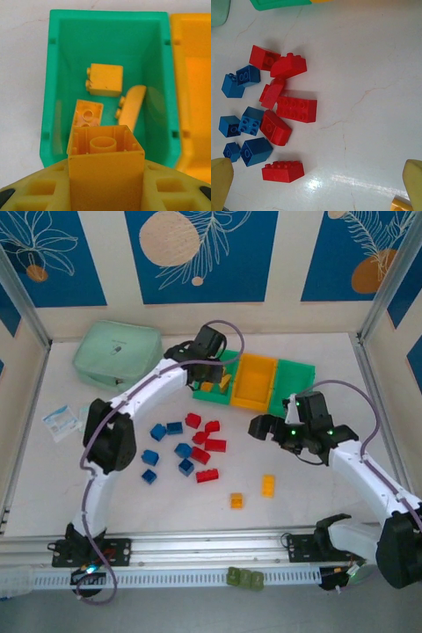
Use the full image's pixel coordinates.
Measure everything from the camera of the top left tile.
Which one's further back, point <25, 107> or the green container seen at <51, 92>?
Answer:
Point <25, 107> is more distant.
Taking depth into account, what's the distance between point <62, 170> and the green container seen at <51, 92>? Roughly is fine.
Answer:
9 centimeters
Check whether the distance from the camera to point <194, 134> exceeds 40 centimeters.
Answer:
No
is the yellow lego seen at <106, 167> behind the orange-yellow container seen at <209, 87> depth-wise
Answer:
No
